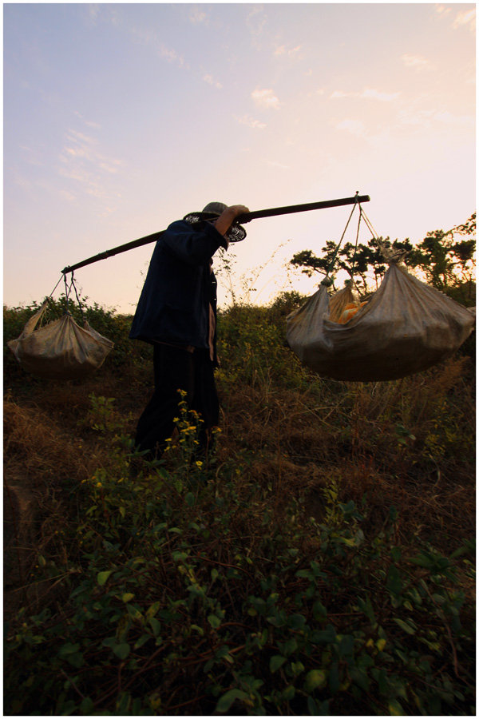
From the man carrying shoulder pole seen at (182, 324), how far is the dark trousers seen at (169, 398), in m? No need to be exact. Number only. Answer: 0.4
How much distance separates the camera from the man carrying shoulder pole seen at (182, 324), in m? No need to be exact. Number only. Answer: 2.6
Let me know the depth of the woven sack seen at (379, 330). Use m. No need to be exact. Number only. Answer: 1.8
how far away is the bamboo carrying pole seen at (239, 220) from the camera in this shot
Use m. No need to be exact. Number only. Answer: 2.5
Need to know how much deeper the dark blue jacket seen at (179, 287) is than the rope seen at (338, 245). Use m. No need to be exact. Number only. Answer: 0.6
